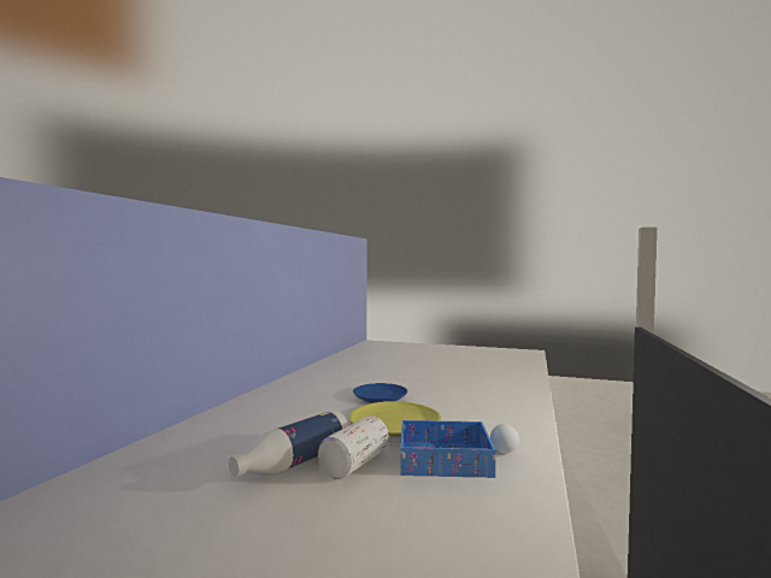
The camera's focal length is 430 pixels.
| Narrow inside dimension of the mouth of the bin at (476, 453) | 11.9 cm |
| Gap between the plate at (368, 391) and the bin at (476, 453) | 22.0 cm |
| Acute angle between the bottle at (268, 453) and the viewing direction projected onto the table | 41° |
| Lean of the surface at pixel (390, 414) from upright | 89° |
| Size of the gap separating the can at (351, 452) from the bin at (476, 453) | 2.1 cm |
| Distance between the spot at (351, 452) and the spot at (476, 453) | 19.7 cm |
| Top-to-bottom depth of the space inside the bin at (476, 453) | 4.1 cm |
